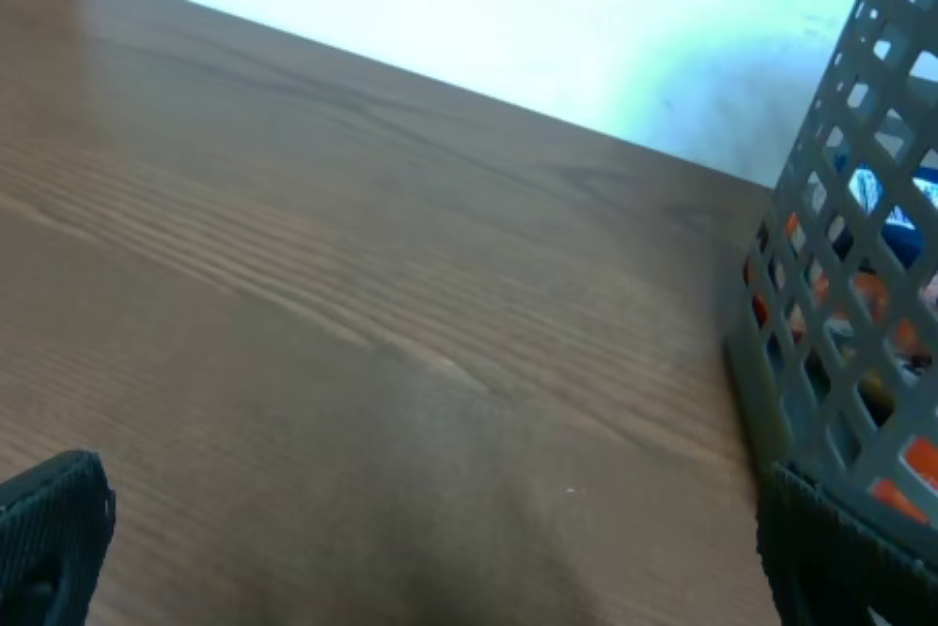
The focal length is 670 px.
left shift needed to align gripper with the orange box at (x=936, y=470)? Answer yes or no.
No
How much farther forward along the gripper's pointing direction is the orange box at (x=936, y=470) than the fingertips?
9 cm
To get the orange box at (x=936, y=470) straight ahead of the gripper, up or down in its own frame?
Down
